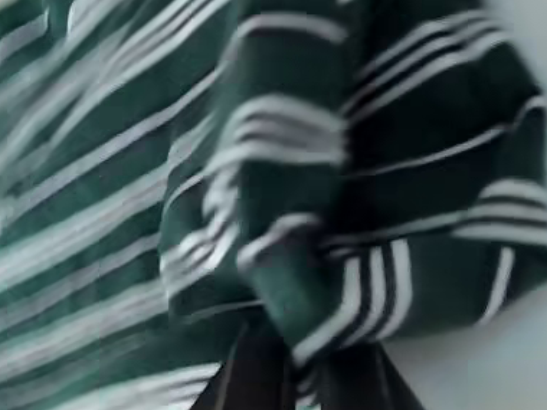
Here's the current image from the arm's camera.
1. The cloth at (327, 288) is how far from the camera, in cm?
7.7 cm
2. Which is the more faraway one, the surface at (516, 68) or the surface at (127, 141)?
the surface at (127, 141)
3. In three-dimensional space, how far apart are the surface at (138, 392) and the cloth at (327, 288), in cm?
8.2 cm
4. How far off is the surface at (138, 392) from whoever took this picture, in cm?
12.6 cm
5. Calculate the distance from the surface at (115, 239) to the surface at (174, 187). Report lengths in cm.
3.5 cm
6. how far is the surface at (516, 68) from the surface at (307, 30) in real life
Report lengths in cm.
4.8 cm
